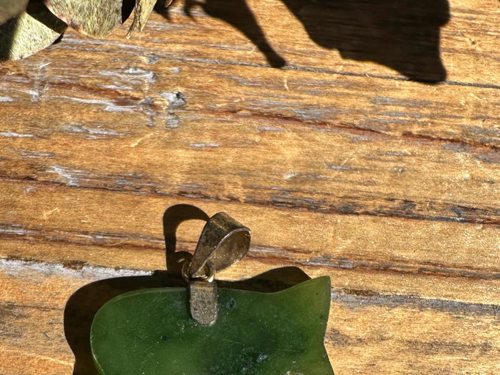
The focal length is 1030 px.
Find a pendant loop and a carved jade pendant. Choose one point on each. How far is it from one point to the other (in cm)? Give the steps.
Pendant loop: pixel (210, 261), depth ≈ 12.6 cm
Carved jade pendant: pixel (221, 357), depth ≈ 12.4 cm
Gap across the image ≈ 1.2 cm
Depth gap = 12.6 − 12.4 = 0.2 cm
Total distance = √(gap across the image² + depth gap²) = √(1.2² + 0.2²) = 1.2 cm
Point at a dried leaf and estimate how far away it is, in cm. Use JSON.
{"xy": [22, 34], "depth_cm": 12.0}
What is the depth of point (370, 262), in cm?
13.1
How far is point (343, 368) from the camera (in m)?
0.128
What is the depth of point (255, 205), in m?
0.131
